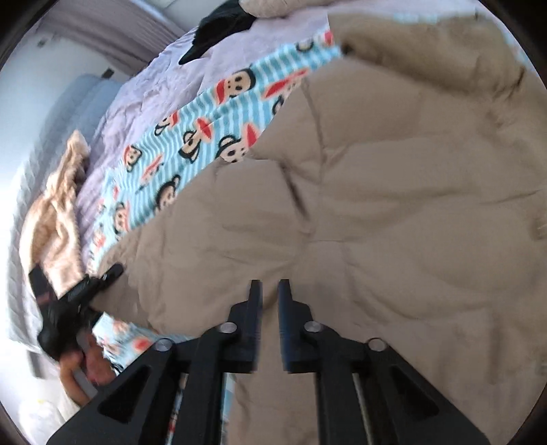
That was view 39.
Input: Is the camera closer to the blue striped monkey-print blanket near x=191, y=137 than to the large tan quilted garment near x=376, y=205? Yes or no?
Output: No
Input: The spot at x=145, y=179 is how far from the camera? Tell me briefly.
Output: Around 34.3 centimetres.
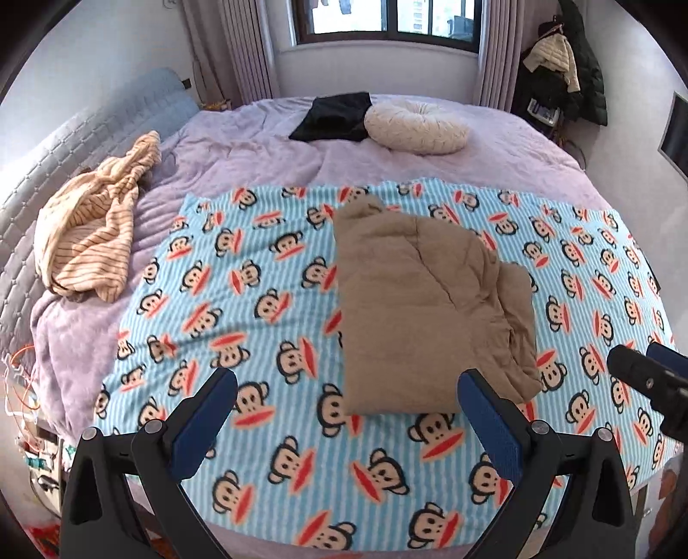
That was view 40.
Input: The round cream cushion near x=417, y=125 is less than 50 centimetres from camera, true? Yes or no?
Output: No
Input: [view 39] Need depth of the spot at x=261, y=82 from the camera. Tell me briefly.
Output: About 24.6 centimetres.
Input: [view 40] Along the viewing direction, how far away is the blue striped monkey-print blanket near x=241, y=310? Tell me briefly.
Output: 47.2 centimetres, roughly.
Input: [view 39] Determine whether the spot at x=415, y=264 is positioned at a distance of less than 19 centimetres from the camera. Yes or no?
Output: Yes
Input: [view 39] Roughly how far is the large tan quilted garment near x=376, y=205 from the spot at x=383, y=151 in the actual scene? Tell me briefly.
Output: Looks like 4.2 centimetres.
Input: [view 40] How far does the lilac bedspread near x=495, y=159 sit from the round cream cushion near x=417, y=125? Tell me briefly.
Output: Just about 29.8 centimetres.
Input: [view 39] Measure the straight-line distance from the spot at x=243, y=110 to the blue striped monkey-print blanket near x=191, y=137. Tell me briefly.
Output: Looks like 9.7 centimetres.
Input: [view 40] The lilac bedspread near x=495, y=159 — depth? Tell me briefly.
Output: Roughly 72.1 centimetres from the viewpoint.
